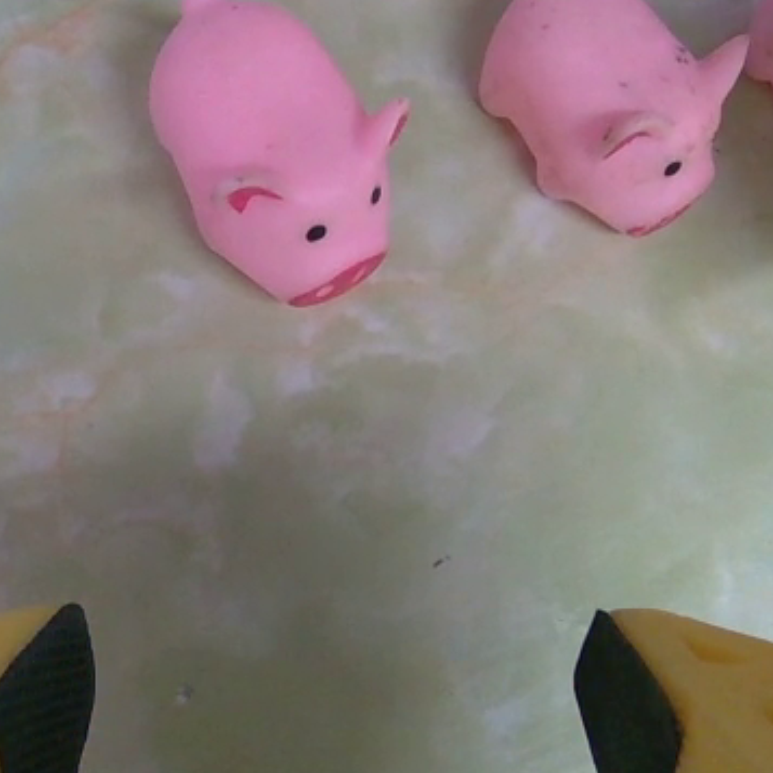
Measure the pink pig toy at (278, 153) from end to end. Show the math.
Physical span: about 4.4 cm
Edges: (156, 62), (389, 235)
Span in pixels = sqrt((389 - 156)^2 + (235 - 62)^2) = 290 px
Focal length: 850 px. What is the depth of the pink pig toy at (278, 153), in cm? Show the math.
Depth = focal length * physical span / span in pixels = 850 * 4.4 / 290 = 12.9 cm
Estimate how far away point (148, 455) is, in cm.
13.0
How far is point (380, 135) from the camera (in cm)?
12.3
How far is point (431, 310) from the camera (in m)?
0.146
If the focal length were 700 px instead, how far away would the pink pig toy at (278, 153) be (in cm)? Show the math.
Depth = focal length * physical span / span in pixels = 700 * 4.4 / 290 = 10.6 cm
